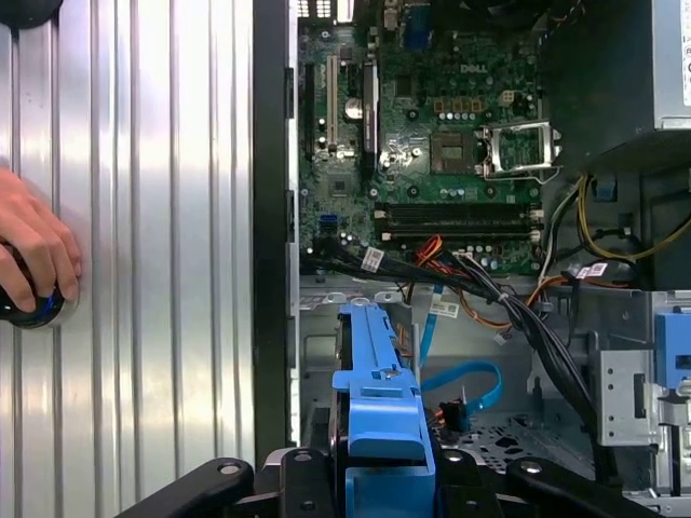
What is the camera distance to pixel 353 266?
35.2 cm

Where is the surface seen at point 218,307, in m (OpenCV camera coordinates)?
(-0.125, 0.044, 0.431)

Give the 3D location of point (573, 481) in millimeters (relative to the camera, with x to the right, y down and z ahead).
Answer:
(56, 53, 102)

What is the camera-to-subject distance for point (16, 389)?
1.388 ft

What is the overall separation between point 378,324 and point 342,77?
308mm

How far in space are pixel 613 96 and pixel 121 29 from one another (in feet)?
1.501

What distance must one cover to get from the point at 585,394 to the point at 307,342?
241 mm

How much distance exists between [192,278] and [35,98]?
0.243 metres

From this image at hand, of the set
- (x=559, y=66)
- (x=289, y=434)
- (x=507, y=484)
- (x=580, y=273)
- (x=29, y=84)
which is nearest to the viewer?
(x=507, y=484)

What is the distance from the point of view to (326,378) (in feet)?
1.384

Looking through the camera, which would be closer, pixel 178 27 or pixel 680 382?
pixel 680 382

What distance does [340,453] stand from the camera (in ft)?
0.358

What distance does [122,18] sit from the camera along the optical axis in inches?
17.02

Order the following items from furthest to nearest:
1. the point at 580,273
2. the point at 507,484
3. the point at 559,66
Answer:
the point at 559,66 > the point at 580,273 > the point at 507,484

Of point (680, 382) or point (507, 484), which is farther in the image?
point (680, 382)

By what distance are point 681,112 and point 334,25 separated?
30.2 cm

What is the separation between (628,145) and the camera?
0.312 m

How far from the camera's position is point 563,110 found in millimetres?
387

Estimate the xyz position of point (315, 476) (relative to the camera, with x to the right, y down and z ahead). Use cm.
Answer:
(-0.6, 5.1, 10.1)

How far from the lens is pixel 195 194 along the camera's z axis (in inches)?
16.87

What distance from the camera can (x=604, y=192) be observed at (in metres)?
0.428

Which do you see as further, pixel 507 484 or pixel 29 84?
pixel 29 84

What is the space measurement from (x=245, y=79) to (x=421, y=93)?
17.8 centimetres
